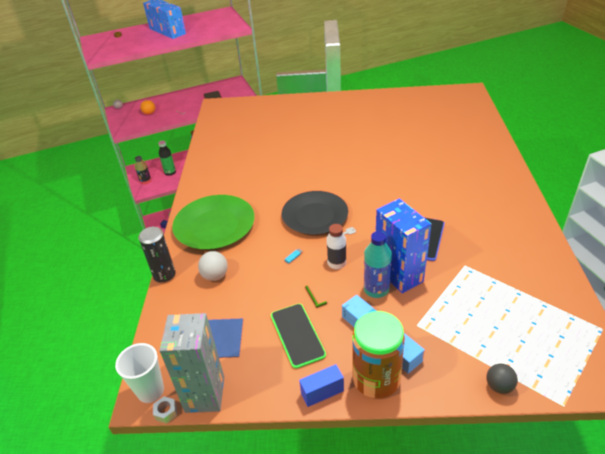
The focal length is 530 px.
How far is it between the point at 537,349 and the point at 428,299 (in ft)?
0.757

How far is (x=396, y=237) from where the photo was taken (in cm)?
108.5

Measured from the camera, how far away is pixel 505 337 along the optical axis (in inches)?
41.68

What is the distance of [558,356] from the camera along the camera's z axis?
102.0 cm

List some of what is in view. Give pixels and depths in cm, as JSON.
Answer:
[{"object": "can", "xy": [157, 254], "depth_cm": 116.7}, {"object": "bottle", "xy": [336, 247], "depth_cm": 118.2}, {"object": "cup", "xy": [138, 365], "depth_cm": 100.5}, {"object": "box", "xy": [193, 362], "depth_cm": 87.5}]

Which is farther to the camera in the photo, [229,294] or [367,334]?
[229,294]

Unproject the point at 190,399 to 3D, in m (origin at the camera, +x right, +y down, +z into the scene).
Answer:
(-0.199, 0.307, 0.950)

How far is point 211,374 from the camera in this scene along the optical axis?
3.018 feet

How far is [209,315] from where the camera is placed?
45.30 inches

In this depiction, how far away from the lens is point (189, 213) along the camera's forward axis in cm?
139.5

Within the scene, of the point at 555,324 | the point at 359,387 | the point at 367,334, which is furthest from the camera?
the point at 555,324

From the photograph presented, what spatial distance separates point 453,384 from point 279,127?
1.006 metres

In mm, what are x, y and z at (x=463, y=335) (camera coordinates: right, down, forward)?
(324, 218, 1069)

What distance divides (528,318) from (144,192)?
68.96 inches

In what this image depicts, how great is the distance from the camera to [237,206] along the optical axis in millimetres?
1401

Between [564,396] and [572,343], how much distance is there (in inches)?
4.87

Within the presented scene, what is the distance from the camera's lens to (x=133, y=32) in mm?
2102
